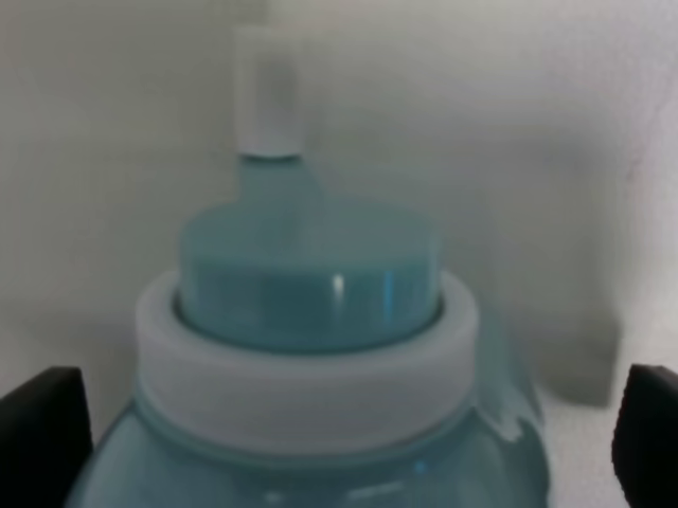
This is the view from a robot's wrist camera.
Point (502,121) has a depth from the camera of 0.108 metres.
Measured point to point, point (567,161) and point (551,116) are 0.008 metres apart.
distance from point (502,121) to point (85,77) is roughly 0.074 metres
